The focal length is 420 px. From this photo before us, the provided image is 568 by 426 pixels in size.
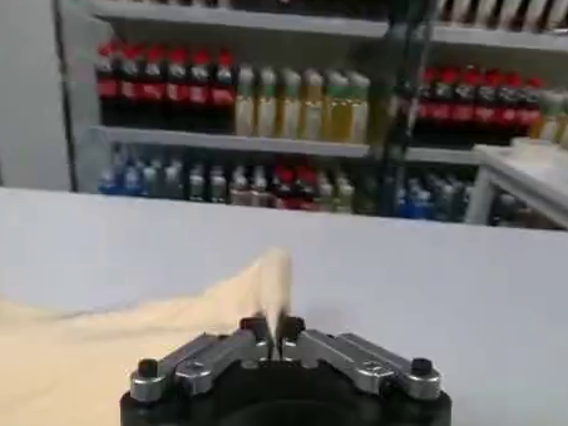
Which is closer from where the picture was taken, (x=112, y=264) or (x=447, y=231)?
(x=112, y=264)

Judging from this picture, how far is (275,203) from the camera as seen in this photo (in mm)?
1396

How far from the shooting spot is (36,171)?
73.31 inches

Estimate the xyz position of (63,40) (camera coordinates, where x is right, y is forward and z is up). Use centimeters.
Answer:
(-59.5, 106.9, 46.5)

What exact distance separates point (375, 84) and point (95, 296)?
3.768 feet

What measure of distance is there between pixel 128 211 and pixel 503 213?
133.0cm

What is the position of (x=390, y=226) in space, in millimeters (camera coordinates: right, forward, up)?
(148, 599, -19)

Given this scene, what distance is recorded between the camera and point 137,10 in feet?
3.785

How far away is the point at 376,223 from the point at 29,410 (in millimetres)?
479

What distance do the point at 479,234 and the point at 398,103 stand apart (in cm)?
70.3

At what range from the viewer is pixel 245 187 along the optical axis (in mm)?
1359

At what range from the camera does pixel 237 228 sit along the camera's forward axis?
534 millimetres

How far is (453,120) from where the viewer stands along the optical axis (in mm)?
1378

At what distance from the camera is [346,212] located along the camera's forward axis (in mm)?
1430

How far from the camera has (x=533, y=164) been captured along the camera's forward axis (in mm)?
1070

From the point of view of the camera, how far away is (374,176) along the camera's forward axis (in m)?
1.333

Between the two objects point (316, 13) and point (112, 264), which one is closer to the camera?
point (112, 264)

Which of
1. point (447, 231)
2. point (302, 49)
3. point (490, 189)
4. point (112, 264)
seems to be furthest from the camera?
point (302, 49)

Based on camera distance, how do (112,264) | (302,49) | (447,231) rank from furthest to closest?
1. (302,49)
2. (447,231)
3. (112,264)

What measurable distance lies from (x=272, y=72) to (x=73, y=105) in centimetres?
62.2

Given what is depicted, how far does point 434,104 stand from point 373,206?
1.207 ft

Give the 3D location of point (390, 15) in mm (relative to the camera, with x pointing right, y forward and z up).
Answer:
(305, 1240, 572)

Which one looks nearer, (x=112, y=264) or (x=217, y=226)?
(x=112, y=264)
